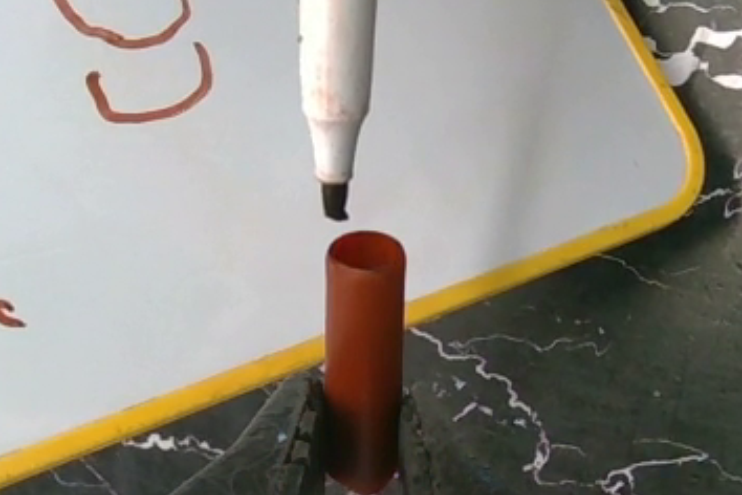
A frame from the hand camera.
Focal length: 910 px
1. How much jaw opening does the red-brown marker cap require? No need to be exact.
About 10 mm.
